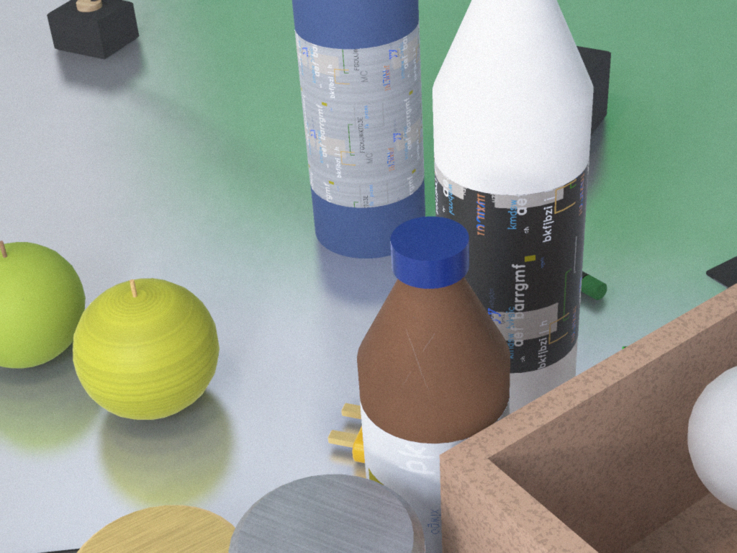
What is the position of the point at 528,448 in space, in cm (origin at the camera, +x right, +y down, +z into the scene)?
(6.4, 6.9, 46.9)

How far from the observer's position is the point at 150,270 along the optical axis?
30.64 inches

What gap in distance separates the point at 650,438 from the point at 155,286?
275 mm

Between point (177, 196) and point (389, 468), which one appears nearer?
point (389, 468)

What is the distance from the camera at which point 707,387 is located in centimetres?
48.7

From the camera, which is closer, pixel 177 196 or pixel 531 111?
pixel 531 111

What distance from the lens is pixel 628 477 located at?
0.53m

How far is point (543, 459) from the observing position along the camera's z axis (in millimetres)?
479

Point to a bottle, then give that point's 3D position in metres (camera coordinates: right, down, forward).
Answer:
(428,367), at (0.023, 0.035, 0.455)

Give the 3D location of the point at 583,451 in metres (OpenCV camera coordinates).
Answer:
(0.091, 0.074, 0.496)

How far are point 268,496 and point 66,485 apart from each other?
205 millimetres

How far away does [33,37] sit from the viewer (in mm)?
1091

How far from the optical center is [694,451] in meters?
0.48

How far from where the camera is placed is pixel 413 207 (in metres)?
0.77

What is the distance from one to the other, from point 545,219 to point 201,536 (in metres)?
0.22

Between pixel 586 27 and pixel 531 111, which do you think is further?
pixel 586 27

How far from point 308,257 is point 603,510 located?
312 millimetres

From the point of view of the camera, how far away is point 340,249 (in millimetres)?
777
